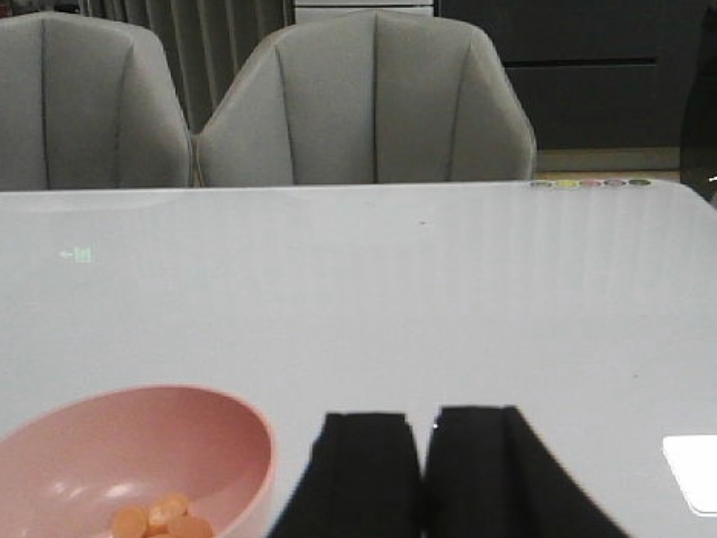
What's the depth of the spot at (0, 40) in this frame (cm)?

116.2 cm

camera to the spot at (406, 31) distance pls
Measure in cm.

112.8 cm

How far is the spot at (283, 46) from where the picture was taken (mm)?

1132 mm

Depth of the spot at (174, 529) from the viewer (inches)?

14.3 in

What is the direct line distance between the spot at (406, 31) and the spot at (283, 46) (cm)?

18.4 cm

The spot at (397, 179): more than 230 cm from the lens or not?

Nope

